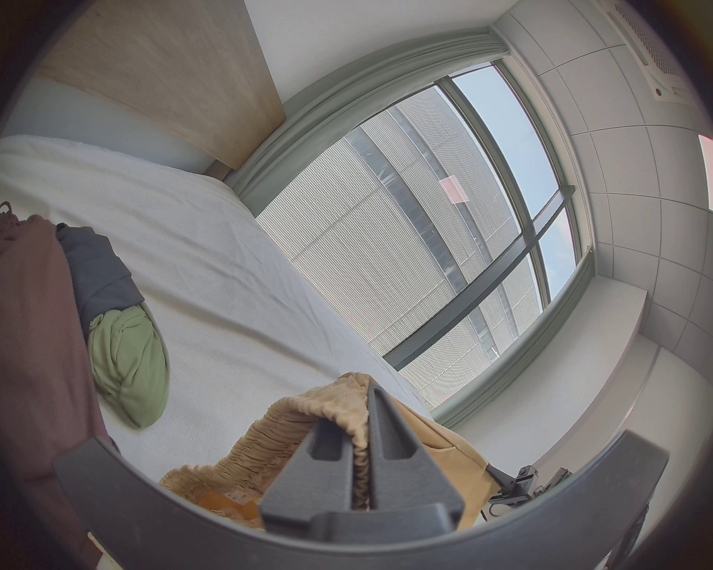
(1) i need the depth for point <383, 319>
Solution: It's roughly 136.6cm from the lens.
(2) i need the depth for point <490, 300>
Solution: It's roughly 137.4cm from the lens.
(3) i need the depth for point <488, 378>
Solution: It's roughly 140.1cm from the lens.
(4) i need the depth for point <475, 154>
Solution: It's roughly 112.0cm from the lens.
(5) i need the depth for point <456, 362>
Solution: It's roughly 148.4cm from the lens.
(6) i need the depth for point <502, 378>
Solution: It's roughly 143.1cm from the lens.
